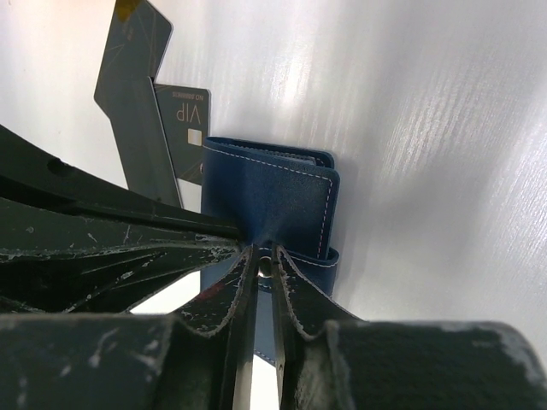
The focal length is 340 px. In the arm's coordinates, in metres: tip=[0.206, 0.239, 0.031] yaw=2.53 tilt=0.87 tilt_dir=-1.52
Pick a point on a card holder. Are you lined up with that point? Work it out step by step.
Card holder: at (276, 190)
Going straight down, the gripper lands at: (291, 241)
Gap right in the image ≈ 0.000 m
Gap up in the image ≈ 0.027 m
Image right, in the arm's axes = (cos(yaw), sin(yaw)) = (cos(2.53), sin(2.53)) = (-0.819, 0.574)
Image up, in the arm's axes = (-sin(yaw), cos(yaw)) = (-0.574, -0.819)
Move = gap right * image right + gap up * image up = 0.000 * (-0.819, 0.574) + 0.027 * (-0.574, -0.819) = (-0.015, -0.022) m
Goal = tip + move = (0.206, 0.239) + (-0.015, -0.022) = (0.191, 0.217) m
Length of the move = sqrt((-0.015)^2 + (-0.022)^2) = 0.027 m
Lined up (within 0.02 m)? 0.027 >= 0.02, so no
